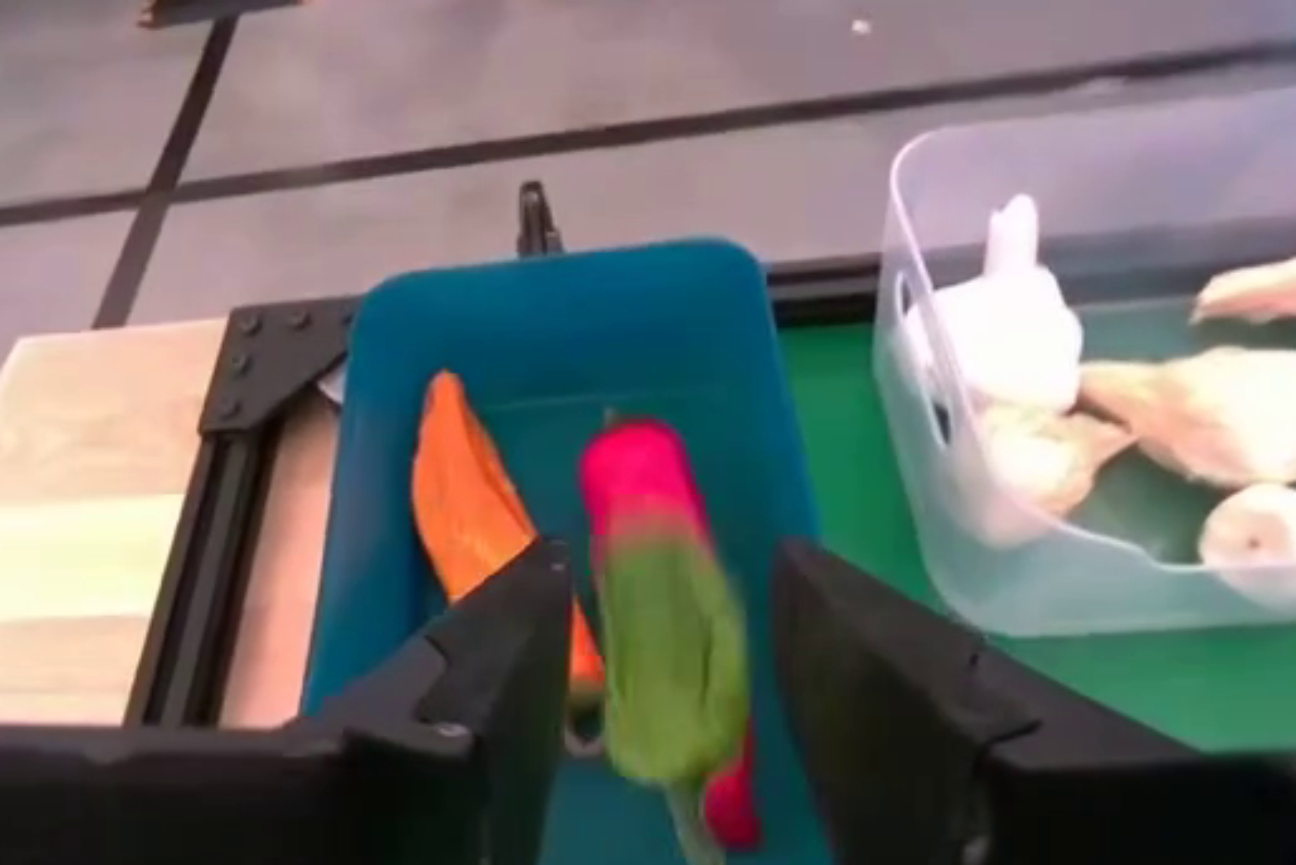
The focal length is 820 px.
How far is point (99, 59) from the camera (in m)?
2.06
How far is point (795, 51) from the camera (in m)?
1.71
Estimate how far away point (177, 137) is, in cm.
182.7
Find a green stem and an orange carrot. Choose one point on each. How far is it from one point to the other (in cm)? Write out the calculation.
Green stem: at (659, 631), depth: about 20.1 cm
Orange carrot: at (472, 505), depth: about 25.5 cm
Gap across the image: about 5.9 cm
Depth gap = 25.5 - 20.1 = 5.4 cm
Distance = sqrt(gap across the image^2 + depth gap^2) = sqrt(5.9^2 + 5.4^2) = 8.0 cm
